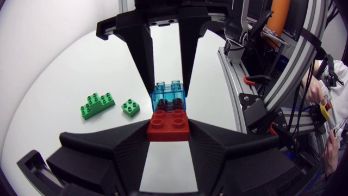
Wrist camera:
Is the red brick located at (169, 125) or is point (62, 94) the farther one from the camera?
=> Point (62, 94).
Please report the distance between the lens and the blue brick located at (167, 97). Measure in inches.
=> Approx. 4.7 inches.
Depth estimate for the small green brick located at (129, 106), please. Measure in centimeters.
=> Approx. 27.0 centimeters.
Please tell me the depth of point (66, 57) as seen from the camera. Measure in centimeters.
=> Approx. 47.5 centimeters.
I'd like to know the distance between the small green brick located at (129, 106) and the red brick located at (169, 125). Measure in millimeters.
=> Approx. 198 millimeters.
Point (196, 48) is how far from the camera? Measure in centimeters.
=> Approx. 10.6 centimeters.
